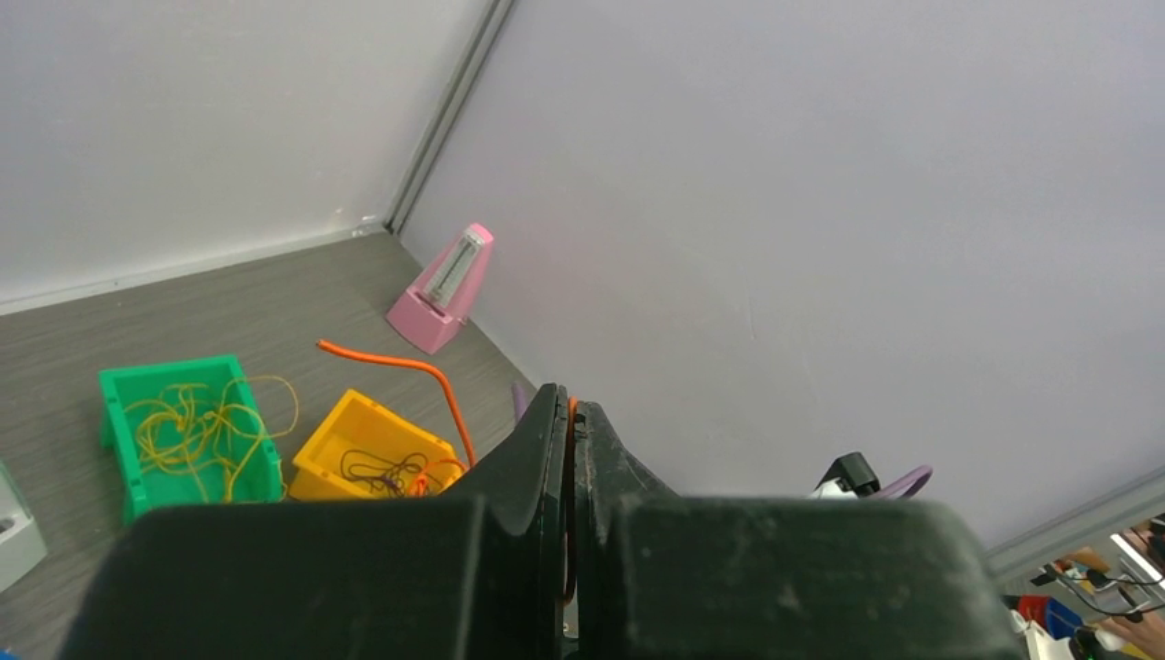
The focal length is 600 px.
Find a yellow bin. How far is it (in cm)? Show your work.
Position in the image: (366, 454)
Endpoints: (304, 445), (444, 441)
Apparent size = sqrt((444 - 304)^2 + (445 - 441)^2) = 140 px
Actual size: about 15.7 cm
Distance from the camera = focal length * actual size / apparent size = 600 * 15.7 / 140 = 67.3 cm
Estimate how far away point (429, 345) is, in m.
0.903
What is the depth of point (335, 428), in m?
0.703
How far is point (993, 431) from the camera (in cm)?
72.9
